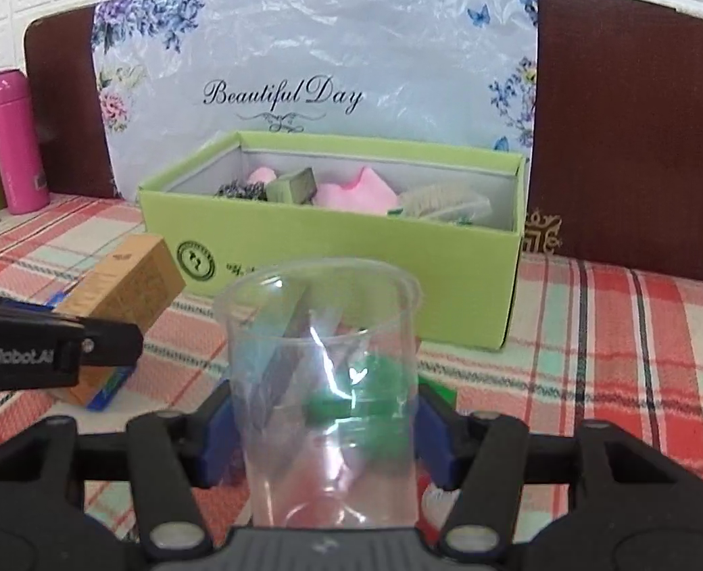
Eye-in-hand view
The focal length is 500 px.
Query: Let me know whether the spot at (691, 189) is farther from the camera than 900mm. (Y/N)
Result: N
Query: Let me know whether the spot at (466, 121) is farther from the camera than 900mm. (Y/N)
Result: N
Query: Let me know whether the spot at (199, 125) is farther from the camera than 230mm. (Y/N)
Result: Y
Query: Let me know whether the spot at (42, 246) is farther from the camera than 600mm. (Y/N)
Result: N
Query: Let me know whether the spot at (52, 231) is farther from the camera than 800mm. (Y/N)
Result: N
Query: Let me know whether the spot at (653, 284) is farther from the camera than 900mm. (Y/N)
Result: N
